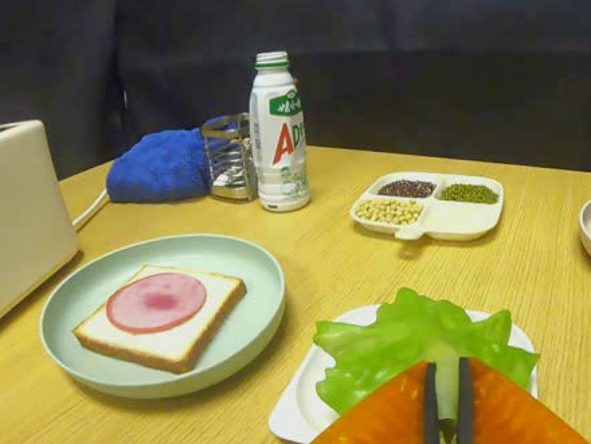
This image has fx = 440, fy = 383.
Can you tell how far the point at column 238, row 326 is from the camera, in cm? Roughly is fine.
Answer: approx. 32 centimeters
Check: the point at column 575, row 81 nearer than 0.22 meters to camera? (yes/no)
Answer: no
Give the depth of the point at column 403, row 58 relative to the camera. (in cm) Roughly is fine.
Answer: approx. 64 centimeters
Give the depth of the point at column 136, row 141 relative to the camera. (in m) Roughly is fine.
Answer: approx. 1.26 meters
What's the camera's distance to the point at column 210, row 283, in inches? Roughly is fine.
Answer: approx. 14 inches
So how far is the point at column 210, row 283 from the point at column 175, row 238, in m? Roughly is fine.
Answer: approx. 0.09 meters
